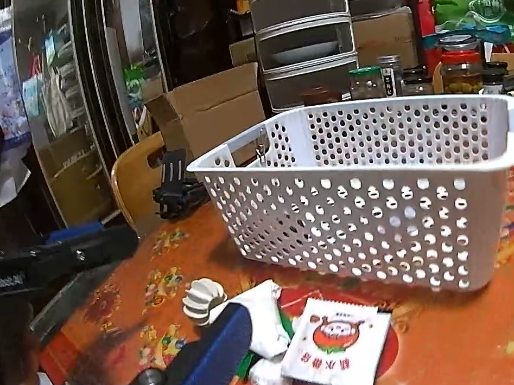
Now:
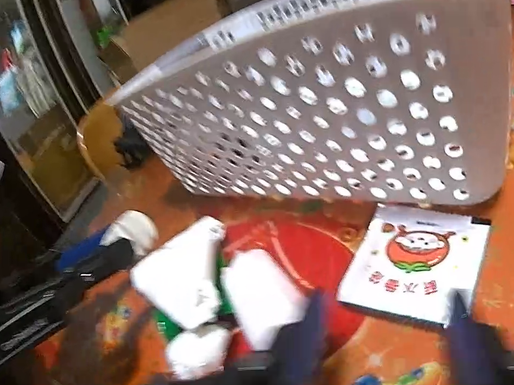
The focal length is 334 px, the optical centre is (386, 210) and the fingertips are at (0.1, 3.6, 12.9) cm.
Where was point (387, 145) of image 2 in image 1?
[421, 249]
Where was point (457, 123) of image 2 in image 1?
[468, 240]
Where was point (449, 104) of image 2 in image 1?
[464, 229]
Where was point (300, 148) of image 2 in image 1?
[360, 243]
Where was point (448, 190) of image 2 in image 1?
[455, 280]
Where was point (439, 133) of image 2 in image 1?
[456, 245]
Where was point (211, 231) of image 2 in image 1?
[273, 291]
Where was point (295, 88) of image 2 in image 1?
[368, 205]
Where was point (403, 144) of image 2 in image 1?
[432, 249]
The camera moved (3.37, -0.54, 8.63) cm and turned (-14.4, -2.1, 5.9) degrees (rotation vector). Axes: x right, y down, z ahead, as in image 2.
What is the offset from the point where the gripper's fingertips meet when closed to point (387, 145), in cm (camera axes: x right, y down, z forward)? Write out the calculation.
Same point in image 1: (421, 249)
Lens distortion: small
Corrected for the turn = (421, 249) rotated by (14.4, 2.1, -5.9) degrees = (433, 160)
Parallax in x = 433 - 387 = 46 px
Pixels from centre = 433 - 386 = 47 px
Depth = (focal length * move right - pixels from centre * move ahead) / parallax = (334 * 3.37 - 47 * 8.63) / 46 = (1125.58 - 405.61) / 46 = 719.97 / 46 = 15.7 cm
Right of the camera = (x - centre x) * depth / focal length = (387 - 386) * 15.7 / 334 = 0.0 cm
Down from the camera = (y - centre y) * depth / focal length = (145 - 210) * 15.7 / 334 = -3.1 cm
From the fingertips = (right, down, depth) - fingertips = (0.0, -3.1, 15.7) - (0.1, 3.6, 12.9) = (-0.1, -6.7, 2.8) cm
Between the fingers? no
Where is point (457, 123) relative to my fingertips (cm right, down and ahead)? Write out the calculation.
Same point in image 1: (468, 240)
Lens distortion: small
Corrected for the turn = (468, 240) rotated by (14.4, 2.1, -5.9) degrees = (481, 146)
Parallax in x = 481 - 457 = 24 px
Pixels from centre = 481 - 386 = 95 px
Depth = (focal length * move right - pixels from centre * move ahead) / parallax = (334 * 3.37 - 95 * 8.63) / 24 = (1125.58 - 819.85) / 24 = 305.73 / 24 = 12.7 cm
Right of the camera: about 2.9 cm
Down from the camera: about -3.4 cm
From the fingertips = (right, down, depth) - fingertips = (2.9, -3.4, 12.7) - (0.1, 3.6, 12.9) = (2.8, -7.0, -0.2) cm
Between the fingers? no
